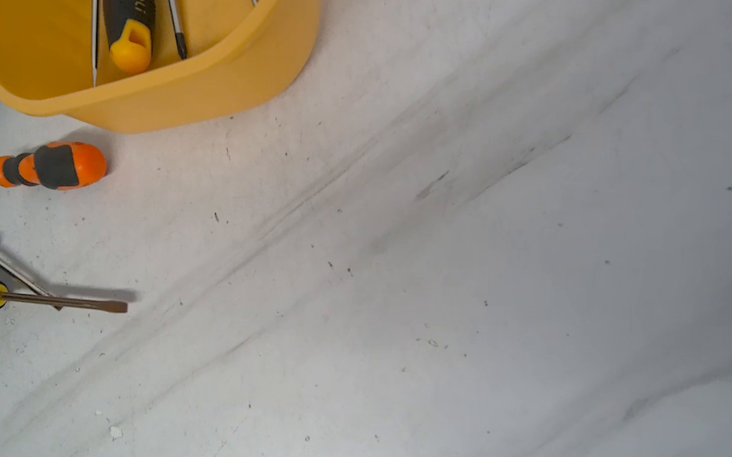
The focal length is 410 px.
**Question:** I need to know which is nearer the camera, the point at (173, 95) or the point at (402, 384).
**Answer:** the point at (173, 95)

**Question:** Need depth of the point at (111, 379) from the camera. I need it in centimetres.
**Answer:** ~20 centimeters

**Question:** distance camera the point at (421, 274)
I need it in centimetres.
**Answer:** ~19 centimeters

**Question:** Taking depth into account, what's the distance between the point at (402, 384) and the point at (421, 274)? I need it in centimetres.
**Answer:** ~5 centimeters

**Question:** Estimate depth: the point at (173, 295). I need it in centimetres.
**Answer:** ~20 centimeters

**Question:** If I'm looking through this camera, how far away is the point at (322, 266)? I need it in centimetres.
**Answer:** ~19 centimeters

